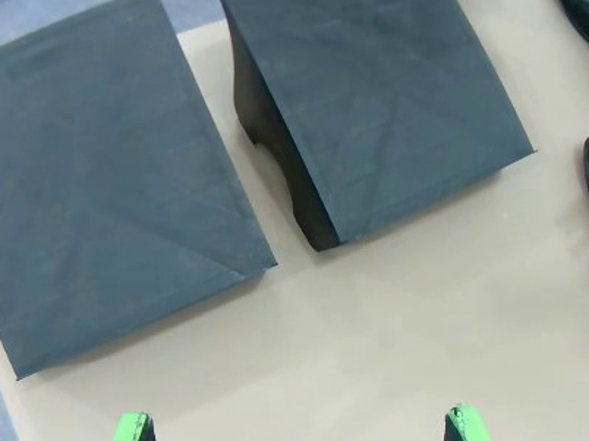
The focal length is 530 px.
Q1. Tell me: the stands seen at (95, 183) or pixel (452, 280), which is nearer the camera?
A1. stands seen at (95, 183)

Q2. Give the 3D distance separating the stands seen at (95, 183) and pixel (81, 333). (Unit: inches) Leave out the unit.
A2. 4.3

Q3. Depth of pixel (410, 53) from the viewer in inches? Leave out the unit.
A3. 17.6

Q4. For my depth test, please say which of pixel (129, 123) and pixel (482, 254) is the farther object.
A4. pixel (482, 254)

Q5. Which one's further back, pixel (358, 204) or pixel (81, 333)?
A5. pixel (358, 204)

